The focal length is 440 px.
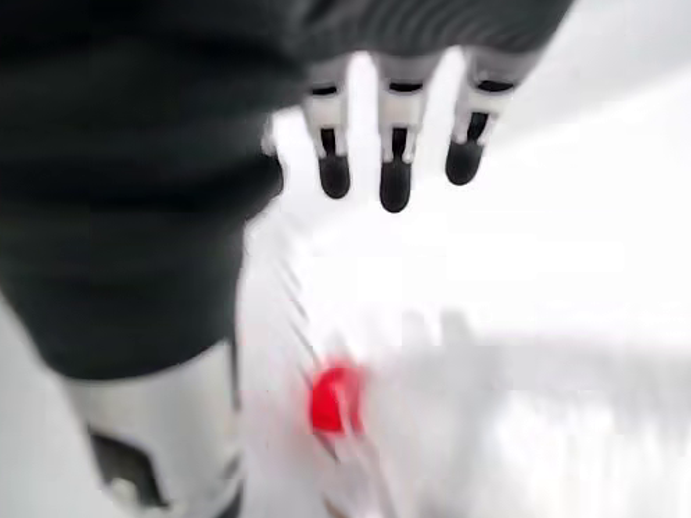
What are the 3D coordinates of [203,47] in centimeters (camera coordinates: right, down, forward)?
(-2.0, -2.9, 6.3)

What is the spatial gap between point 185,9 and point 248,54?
10 millimetres

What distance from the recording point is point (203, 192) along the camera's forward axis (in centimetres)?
7.7

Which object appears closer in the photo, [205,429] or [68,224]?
[68,224]

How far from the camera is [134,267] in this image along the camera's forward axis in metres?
0.08

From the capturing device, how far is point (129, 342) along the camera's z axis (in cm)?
8.7

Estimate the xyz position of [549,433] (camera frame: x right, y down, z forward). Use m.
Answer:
(0.111, 0.095, 0.234)

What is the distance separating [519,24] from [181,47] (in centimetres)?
6.2

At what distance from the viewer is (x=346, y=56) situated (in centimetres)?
8.3

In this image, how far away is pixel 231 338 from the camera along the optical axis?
106 millimetres

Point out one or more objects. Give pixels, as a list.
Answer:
- red cap (332, 399)
- clear plastic bottle (580, 432)

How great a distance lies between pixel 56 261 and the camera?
2.92 inches

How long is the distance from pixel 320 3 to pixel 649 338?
0.26 meters

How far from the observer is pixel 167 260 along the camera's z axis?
0.08 m

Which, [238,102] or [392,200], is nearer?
[238,102]

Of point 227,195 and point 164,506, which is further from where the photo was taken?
point 164,506

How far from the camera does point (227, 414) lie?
11.0cm
